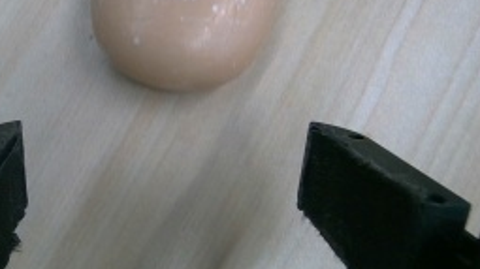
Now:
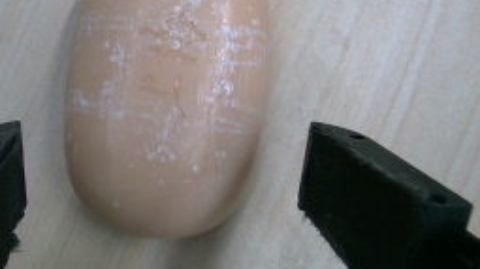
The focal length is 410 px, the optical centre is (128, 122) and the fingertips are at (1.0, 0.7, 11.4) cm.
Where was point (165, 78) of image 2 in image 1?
out of view
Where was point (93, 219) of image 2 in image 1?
[112, 71]
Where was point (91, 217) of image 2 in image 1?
[110, 68]
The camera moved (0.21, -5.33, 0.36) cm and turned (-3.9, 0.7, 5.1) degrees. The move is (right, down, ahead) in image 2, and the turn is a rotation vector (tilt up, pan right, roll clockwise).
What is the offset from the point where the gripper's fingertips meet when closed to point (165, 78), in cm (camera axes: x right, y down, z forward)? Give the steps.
Match in image 1: out of view, so can't triangulate
Estimated depth ≈ 10.8 cm
Right of the camera = (x − centre x) × depth / focal length = (165 − 128) × 10.8 / 410 = 1.0 cm
Down from the camera = (y − centre y) × depth / focal length = (78 − 122) × 10.8 / 410 = -1.2 cm
From the fingertips = (right, down, depth) − fingertips = (1.0, -1.2, 10.8) − (1.0, 0.7, 11.4) = (0.0, -1.9, -0.6) cm
Is that point where the fingertips would close? no
